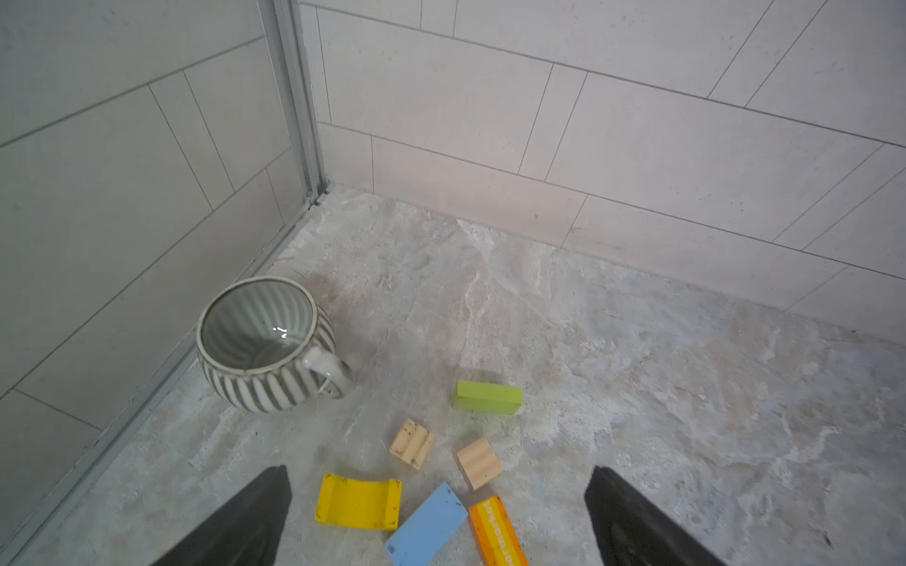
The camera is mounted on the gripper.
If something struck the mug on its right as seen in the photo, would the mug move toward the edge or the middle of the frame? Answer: the edge
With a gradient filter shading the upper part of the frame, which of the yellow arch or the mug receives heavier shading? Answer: the mug
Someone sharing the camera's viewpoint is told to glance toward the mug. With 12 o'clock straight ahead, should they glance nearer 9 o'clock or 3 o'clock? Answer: 9 o'clock
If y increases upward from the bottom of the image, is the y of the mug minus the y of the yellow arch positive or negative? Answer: positive
